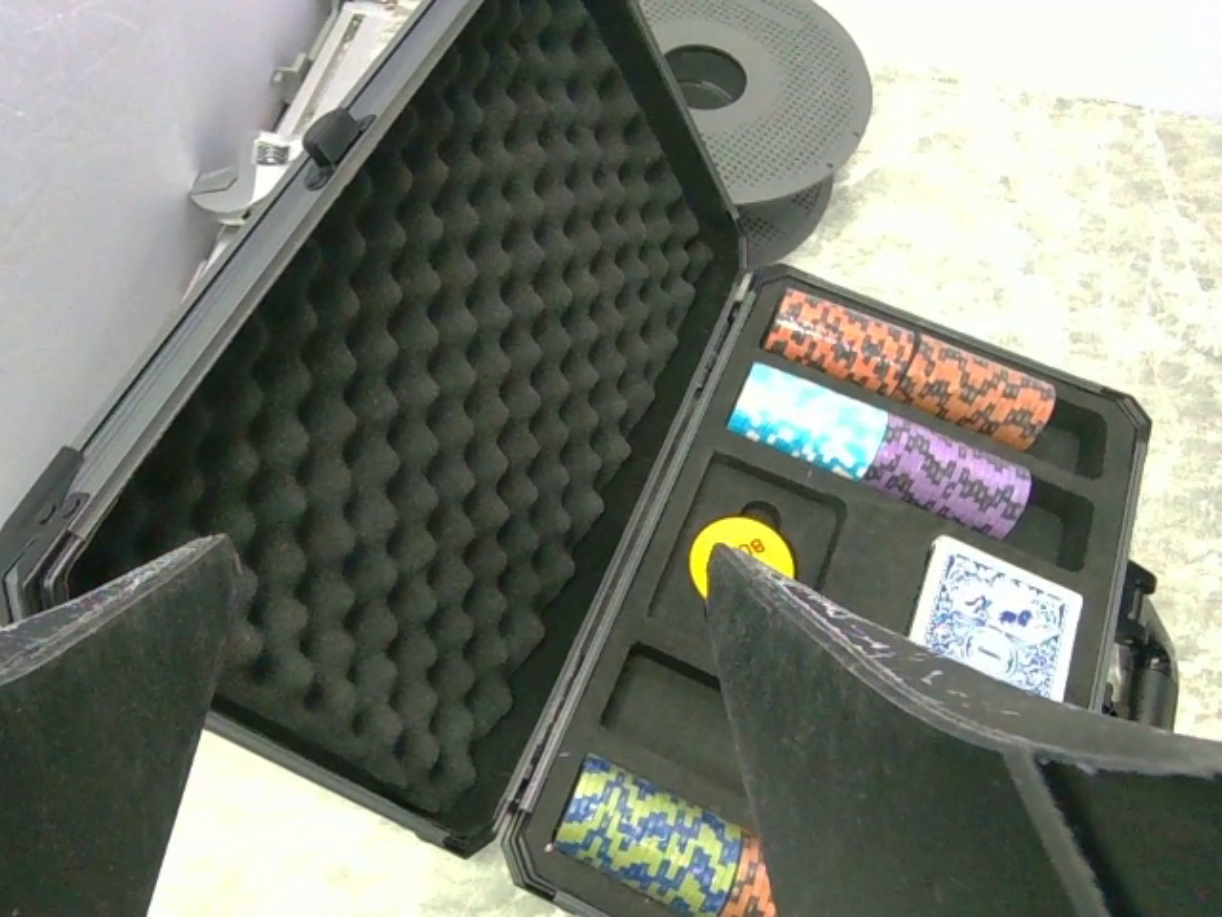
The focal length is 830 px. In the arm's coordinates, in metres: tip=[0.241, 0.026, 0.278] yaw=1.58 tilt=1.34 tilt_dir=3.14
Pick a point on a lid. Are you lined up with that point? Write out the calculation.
Lid: pixel (472, 287)
Going straight down, the gripper lands at: (473, 732)
Offset right in the image: about -0.004 m
Offset up in the image: about 0.158 m
Image right, in the arm's axes = (cos(yaw), sin(yaw)) = (cos(1.58), sin(1.58)) = (-0.009, 1.000)
Image up, in the arm's axes = (-sin(yaw), cos(yaw)) = (-1.000, -0.009)
Move = offset right * image right + offset up * image up = -0.004 * (-0.009, 1.000) + 0.158 * (-1.000, -0.009) = (-0.158, -0.005) m
New position = tip + move = (0.241, 0.026) + (-0.158, -0.005) = (0.083, 0.021) m
Length of the move = sqrt((-0.158)^2 + (-0.005)^2) = 0.158 m
Lined up (within 0.02 m)? 0.158 >= 0.02, so no
